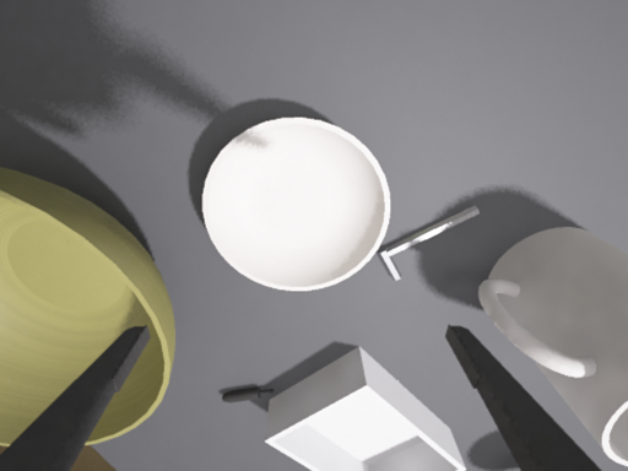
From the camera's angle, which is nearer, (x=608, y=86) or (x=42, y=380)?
(x=608, y=86)

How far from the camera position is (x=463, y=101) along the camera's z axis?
0.183 meters

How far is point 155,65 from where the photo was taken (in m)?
0.172

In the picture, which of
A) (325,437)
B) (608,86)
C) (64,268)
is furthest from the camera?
(325,437)

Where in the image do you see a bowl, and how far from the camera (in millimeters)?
[296, 204], 207 millimeters

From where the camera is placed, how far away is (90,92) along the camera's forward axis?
6.98 inches

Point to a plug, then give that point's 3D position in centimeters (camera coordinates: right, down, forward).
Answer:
(244, 394), at (-6.4, 14.7, 28.9)

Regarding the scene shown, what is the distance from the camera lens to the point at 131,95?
178 mm

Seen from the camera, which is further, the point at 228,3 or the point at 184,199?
the point at 184,199

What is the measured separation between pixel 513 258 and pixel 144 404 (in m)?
0.272

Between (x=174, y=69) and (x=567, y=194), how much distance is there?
260mm

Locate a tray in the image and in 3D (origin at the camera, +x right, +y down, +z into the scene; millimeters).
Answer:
(358, 422), at (46, 192, 321)

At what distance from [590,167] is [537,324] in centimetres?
10.8

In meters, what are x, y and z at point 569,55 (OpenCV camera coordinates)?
(0.142, -0.100, 0.173)

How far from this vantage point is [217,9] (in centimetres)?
16.1

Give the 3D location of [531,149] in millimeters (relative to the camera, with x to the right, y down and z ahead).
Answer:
(137, -55, 197)

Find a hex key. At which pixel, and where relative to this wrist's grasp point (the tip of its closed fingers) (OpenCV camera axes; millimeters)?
[421,237], offset (79, -28, 122)

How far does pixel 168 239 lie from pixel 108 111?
8.7 cm

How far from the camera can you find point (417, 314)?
0.259 meters

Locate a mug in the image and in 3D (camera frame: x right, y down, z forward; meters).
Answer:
[572, 318], at (0.143, 0.046, 0.173)

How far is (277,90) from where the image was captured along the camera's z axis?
17.9 cm

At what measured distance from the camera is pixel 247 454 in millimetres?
349
